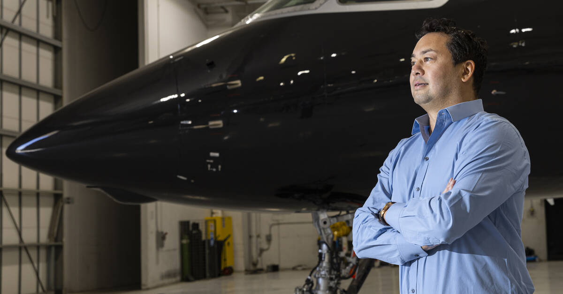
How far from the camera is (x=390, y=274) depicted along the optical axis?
13828 millimetres

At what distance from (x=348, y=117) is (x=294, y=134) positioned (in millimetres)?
370

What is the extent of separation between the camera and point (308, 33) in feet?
12.6

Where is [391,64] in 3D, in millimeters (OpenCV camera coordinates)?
(730, -548, 3559)

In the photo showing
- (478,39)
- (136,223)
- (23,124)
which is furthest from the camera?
(136,223)

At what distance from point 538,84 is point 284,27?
69.8 inches

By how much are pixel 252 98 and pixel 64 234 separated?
9509mm

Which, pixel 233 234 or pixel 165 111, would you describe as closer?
pixel 165 111

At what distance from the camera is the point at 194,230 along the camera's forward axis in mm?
14547

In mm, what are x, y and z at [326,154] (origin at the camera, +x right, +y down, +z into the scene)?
(302, 50, 3584)

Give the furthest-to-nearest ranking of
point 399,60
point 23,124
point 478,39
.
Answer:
point 23,124 → point 399,60 → point 478,39

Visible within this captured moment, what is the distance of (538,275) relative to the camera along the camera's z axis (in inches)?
464

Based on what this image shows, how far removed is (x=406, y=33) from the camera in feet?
12.1

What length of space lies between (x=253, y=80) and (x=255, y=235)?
46.4 feet

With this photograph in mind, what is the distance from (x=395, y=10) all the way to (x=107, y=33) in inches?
473

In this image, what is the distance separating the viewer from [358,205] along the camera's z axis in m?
3.88

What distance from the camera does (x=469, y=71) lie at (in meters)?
1.84

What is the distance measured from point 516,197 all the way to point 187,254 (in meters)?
13.4

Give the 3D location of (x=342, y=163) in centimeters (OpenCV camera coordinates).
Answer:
(41, 11, 359)

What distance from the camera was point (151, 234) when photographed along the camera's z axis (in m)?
12.8

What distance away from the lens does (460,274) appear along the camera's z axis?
1553mm

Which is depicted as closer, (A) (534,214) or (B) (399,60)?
(B) (399,60)

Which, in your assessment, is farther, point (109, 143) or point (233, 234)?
point (233, 234)
